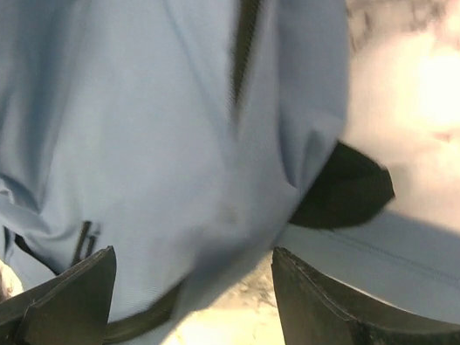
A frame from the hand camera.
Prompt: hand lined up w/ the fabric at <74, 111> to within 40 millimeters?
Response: No.

